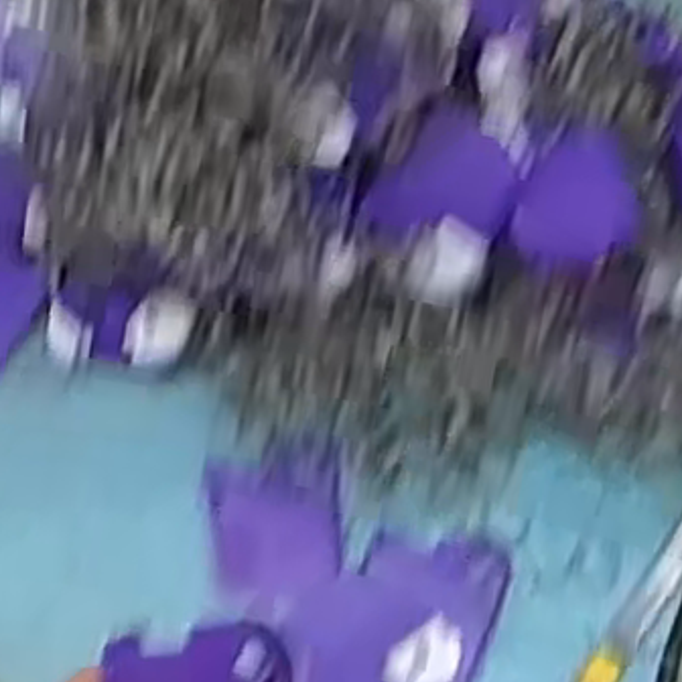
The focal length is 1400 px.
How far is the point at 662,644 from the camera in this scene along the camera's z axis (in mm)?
510

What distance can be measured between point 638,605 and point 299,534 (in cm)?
12.5

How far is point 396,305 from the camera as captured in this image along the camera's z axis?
0.523 m

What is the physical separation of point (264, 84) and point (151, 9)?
48mm

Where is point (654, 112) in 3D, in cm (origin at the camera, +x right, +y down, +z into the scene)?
(11.8, -8.7, 54.1)

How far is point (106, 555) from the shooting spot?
529 millimetres

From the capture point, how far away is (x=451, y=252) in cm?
52.4

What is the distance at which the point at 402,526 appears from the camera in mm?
532

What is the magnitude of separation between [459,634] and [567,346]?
11.4cm

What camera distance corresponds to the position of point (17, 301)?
0.561m

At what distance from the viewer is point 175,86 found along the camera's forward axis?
19.32 inches

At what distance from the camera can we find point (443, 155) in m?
0.525

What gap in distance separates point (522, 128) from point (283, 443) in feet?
0.488

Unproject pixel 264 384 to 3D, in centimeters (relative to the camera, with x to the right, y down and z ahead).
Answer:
(-2.9, 1.7, 53.6)

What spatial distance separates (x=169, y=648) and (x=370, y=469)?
16.3cm

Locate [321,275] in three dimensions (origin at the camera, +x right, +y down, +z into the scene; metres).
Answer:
(-0.008, -0.025, 0.530)

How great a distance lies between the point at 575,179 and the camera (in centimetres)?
52.4

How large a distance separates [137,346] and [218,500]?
0.066m
